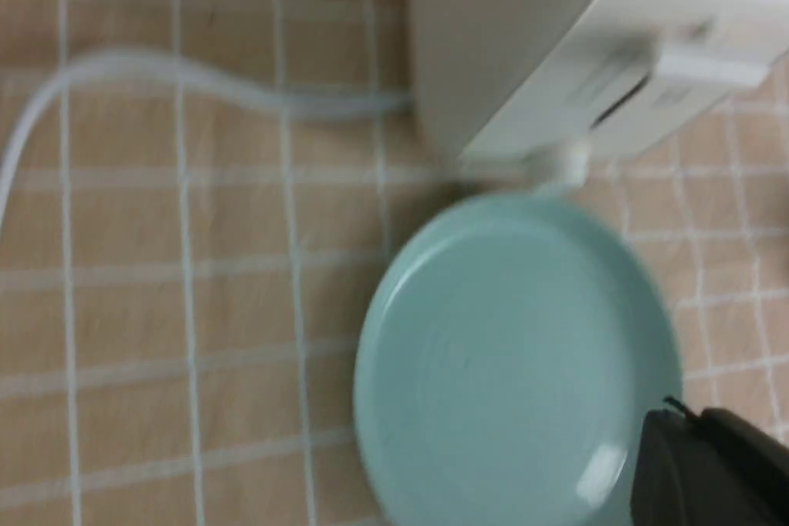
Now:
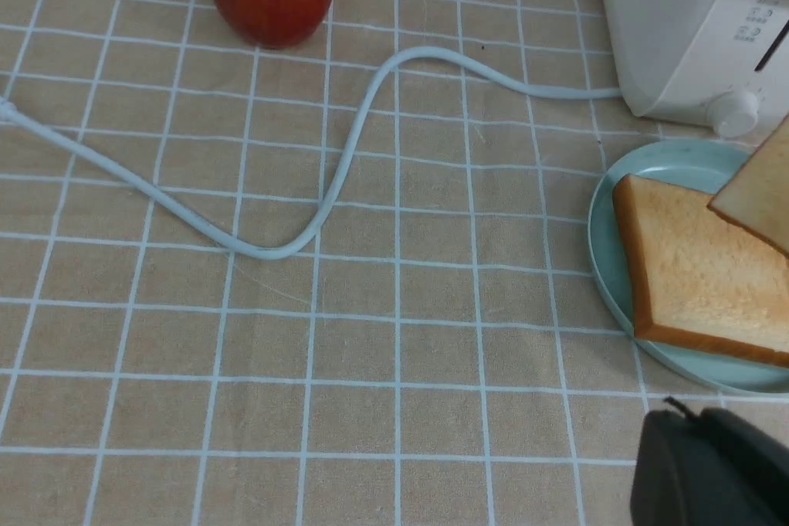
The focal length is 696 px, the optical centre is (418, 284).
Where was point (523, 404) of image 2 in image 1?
out of view
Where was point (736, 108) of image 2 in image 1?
[562, 166]
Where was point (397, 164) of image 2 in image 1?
[68, 293]
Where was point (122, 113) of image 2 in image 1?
out of view
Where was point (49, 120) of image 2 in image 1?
out of view
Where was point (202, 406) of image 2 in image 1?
out of view
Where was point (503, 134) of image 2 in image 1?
[242, 201]
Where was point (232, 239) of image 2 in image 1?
out of view
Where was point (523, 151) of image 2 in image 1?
[272, 227]
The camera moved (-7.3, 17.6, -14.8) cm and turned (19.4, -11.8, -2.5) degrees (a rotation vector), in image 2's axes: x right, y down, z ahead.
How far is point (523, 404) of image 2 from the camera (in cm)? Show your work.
Match in image 1: out of view, so can't triangulate
Depth ≈ 38.7 cm
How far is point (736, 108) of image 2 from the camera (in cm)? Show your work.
Match in image 1: (562, 166)
Lens distortion: small
With the camera's turn undone = (562, 166) rotated by (-19.4, 11.8, 2.5) degrees = (722, 415)
Shift in y = 415 − 108 = 307 px
Pixels from centre = 415 − 284 = 131 px
Depth = (focal length × move down − pixels from centre × move ahead) / shift = (696 × 17.6 − 131 × (-14.8)) / 307 = (12249.6 − (-1938.8)) / 307 = 14188.4 / 307 = 46.2 cm
